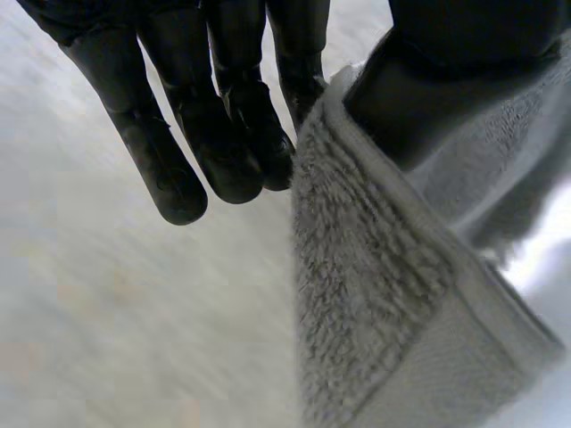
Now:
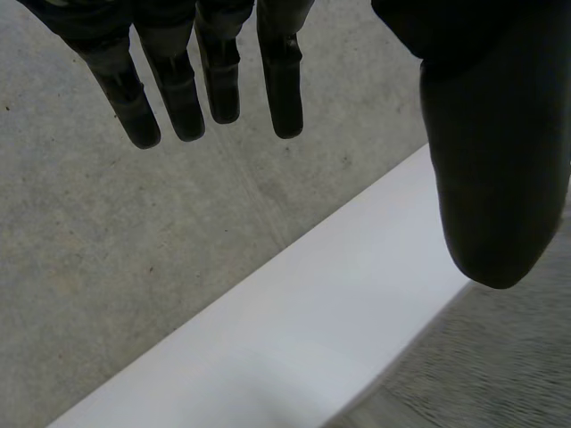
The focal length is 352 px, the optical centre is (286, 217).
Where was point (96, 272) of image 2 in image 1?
out of view
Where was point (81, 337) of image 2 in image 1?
out of view
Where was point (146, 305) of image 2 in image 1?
out of view
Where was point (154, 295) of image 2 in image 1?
out of view
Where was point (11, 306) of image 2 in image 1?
out of view
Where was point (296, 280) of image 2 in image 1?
out of view
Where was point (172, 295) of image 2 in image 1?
out of view
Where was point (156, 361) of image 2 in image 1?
out of view
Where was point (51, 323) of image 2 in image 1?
out of view
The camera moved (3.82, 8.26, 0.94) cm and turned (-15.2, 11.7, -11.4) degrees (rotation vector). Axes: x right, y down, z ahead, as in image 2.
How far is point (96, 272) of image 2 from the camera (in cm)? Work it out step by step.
Match in image 1: out of view, so can't triangulate
Depth by eye ≈ 48.5 cm
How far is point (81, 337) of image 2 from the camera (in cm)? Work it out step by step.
Match in image 1: out of view, so can't triangulate
Depth by eye ≈ 47.5 cm
